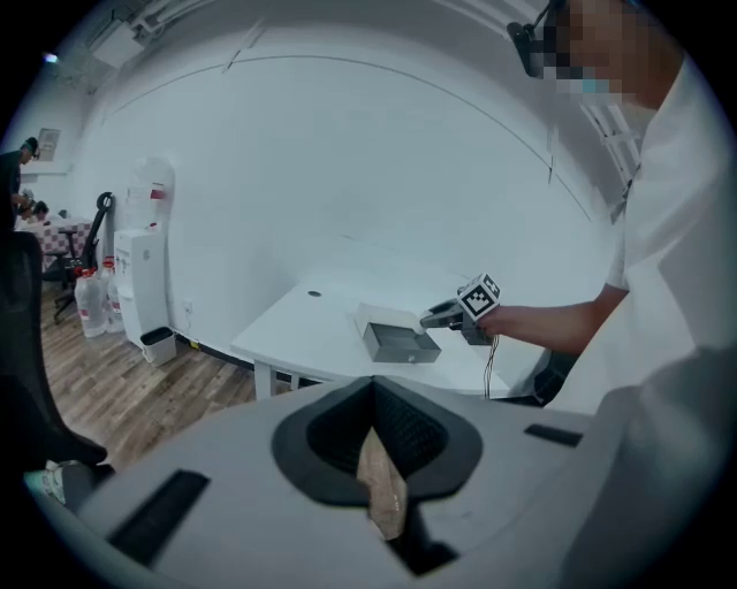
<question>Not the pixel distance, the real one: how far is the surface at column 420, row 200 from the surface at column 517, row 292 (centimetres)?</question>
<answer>Approx. 93.4 cm</answer>
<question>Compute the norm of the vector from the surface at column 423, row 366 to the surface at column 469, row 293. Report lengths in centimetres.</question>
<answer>Approx. 28.2 cm</answer>
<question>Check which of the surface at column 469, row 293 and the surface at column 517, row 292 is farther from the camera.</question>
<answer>The surface at column 517, row 292</answer>
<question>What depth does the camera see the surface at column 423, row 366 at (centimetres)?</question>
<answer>Approx. 50.4 cm</answer>
